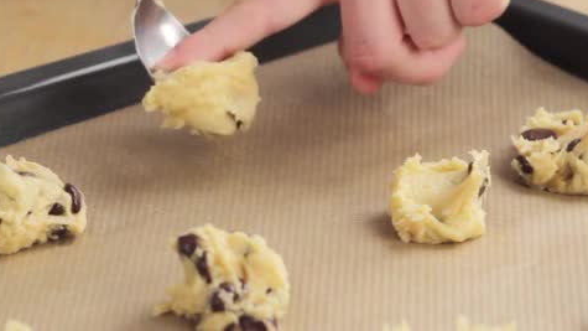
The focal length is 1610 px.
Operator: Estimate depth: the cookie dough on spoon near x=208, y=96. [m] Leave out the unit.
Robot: 0.580
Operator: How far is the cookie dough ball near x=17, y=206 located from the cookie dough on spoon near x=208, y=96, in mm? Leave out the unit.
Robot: 80
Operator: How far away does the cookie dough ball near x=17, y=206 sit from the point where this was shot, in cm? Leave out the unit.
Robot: 55.0
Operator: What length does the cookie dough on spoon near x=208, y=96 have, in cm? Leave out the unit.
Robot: 4.2
